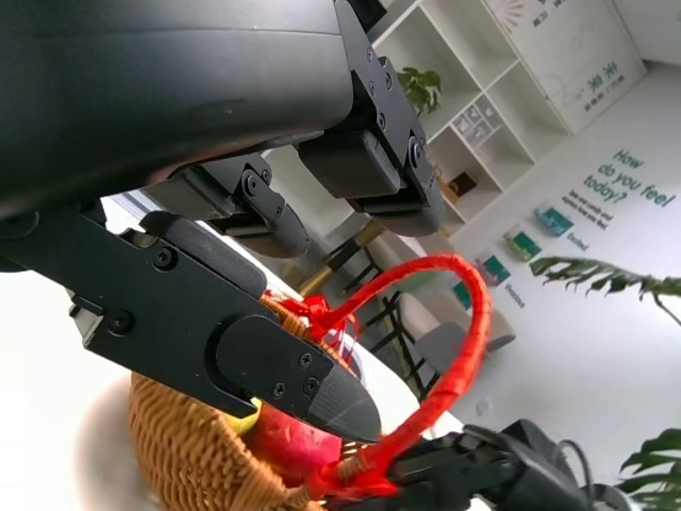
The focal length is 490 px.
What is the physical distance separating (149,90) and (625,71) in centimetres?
441.0

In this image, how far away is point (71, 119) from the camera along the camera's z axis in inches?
2.37

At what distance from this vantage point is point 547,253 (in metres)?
3.337

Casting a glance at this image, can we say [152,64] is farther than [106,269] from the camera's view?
No

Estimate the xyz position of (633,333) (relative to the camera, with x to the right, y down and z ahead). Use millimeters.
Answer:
(1574, 419, 2578)

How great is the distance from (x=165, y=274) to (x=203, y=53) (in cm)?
4.6

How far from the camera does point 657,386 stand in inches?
92.69

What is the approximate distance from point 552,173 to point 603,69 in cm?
84.4

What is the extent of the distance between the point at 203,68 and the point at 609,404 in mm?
2885

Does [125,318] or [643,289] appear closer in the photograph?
[125,318]

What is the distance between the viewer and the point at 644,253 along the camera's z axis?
9.219 feet

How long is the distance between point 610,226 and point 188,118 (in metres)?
3.500

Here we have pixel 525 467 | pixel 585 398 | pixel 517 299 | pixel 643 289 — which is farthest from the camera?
pixel 517 299

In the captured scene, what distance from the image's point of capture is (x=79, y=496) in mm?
262

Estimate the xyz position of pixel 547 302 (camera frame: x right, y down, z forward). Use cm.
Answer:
(132.8, 30.3, 309.5)

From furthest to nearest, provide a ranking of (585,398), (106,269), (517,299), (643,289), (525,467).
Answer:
(517,299) → (585,398) → (643,289) → (525,467) → (106,269)

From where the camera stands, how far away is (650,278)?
1796 millimetres

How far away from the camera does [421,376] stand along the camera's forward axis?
3.251 meters

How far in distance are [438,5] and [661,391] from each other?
2801 mm

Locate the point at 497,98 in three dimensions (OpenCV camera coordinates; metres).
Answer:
(1.251, -1.248, 3.840)

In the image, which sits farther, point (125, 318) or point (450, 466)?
point (450, 466)

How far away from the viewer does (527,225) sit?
3644 millimetres

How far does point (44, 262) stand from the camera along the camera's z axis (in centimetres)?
8.2
